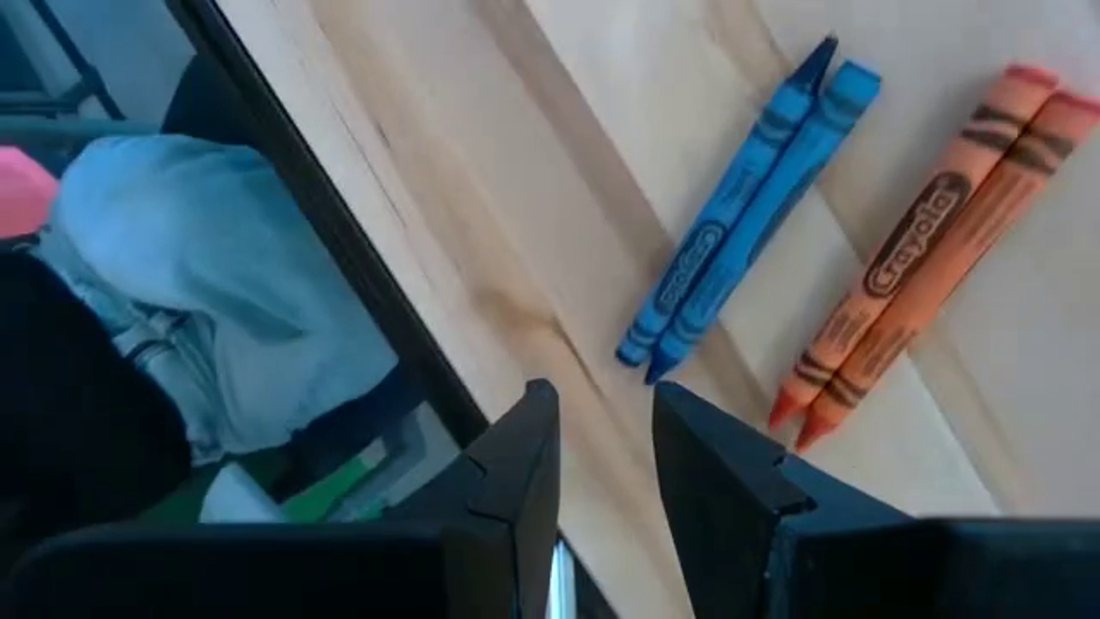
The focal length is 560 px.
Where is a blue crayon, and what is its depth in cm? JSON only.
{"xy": [784, 112], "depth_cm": 11.7}
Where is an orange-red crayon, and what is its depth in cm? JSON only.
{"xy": [1018, 95], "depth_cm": 9.9}
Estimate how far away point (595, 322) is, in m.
0.17
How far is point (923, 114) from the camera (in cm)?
11.2
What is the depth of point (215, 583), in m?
0.04
